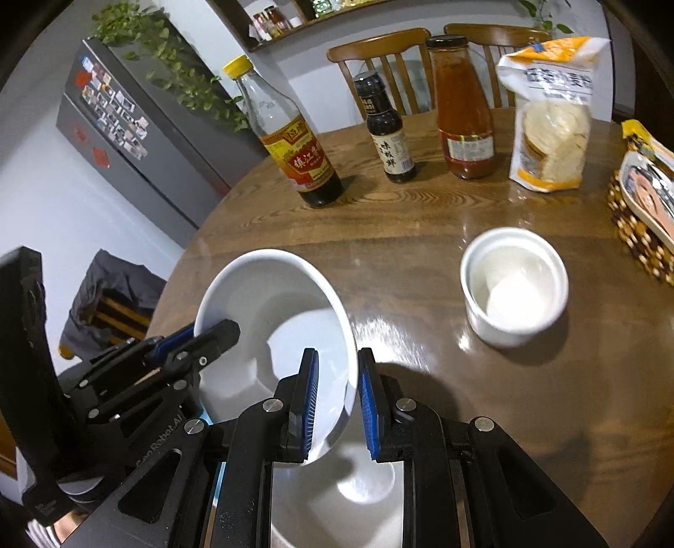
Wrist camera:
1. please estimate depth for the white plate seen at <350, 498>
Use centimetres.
Around 17.0 cm.
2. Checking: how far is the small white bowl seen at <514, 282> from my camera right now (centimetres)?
Around 19.5 cm.
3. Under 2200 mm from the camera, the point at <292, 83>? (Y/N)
Y.
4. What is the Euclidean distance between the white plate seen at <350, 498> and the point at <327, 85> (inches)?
Around 58.5 in.
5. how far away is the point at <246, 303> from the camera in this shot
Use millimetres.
Around 169 mm.
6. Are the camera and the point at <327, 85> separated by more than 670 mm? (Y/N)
Y.
